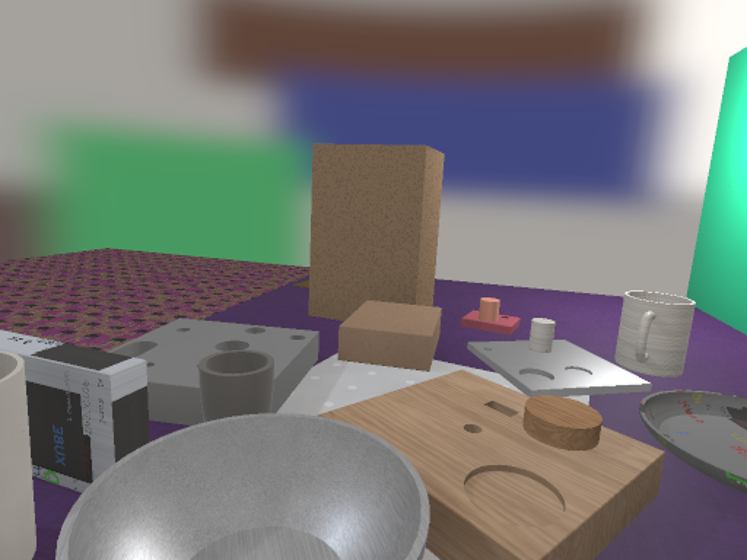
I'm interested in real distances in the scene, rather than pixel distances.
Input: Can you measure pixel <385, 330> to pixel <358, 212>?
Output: 21 cm
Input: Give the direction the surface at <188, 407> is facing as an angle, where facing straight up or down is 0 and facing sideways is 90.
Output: 90°
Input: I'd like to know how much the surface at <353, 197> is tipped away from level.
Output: 90°
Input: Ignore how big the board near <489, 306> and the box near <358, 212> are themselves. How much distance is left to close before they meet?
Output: 5 cm
